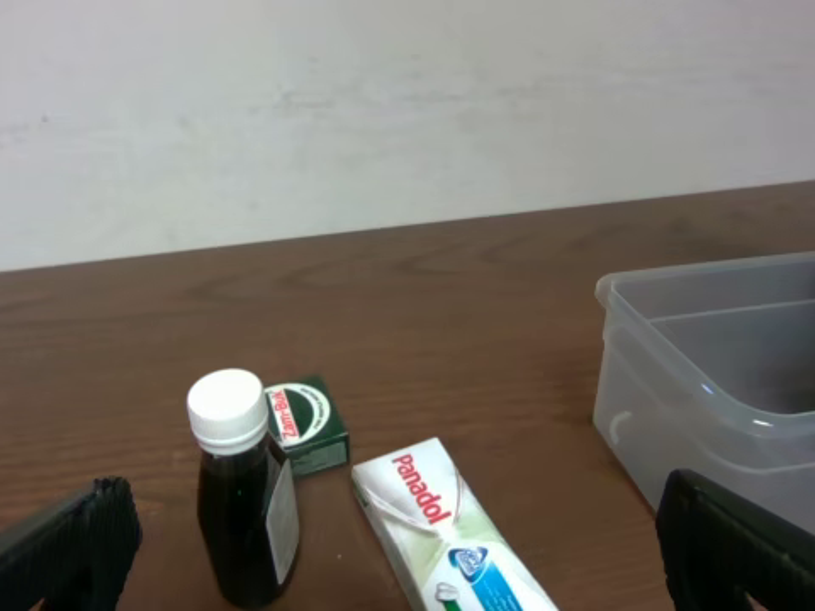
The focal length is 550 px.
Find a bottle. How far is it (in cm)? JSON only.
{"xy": [247, 508], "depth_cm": 21.9}
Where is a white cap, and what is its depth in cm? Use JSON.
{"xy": [228, 404], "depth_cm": 20.6}
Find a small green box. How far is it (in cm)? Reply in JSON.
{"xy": [306, 423], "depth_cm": 32.0}
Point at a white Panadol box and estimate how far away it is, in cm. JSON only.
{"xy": [460, 574], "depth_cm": 23.0}
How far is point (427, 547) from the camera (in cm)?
24.3
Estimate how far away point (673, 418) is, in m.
0.254
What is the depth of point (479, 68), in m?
0.572
